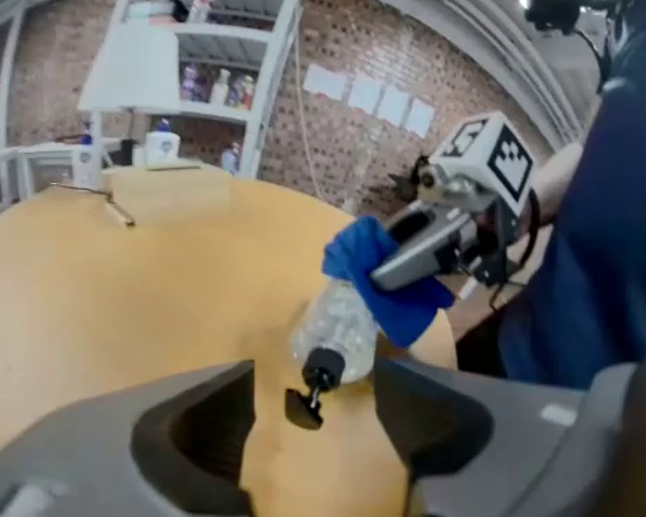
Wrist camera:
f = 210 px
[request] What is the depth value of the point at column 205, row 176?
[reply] Roughly 14.5 in.
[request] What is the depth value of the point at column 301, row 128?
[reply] Roughly 55.5 in.
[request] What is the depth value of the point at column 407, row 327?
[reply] Roughly 6.8 in.
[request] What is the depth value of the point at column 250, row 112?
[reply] Roughly 32.4 in.
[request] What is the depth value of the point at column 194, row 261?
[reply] Roughly 9.9 in.
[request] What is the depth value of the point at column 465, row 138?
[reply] Roughly 6.2 in.
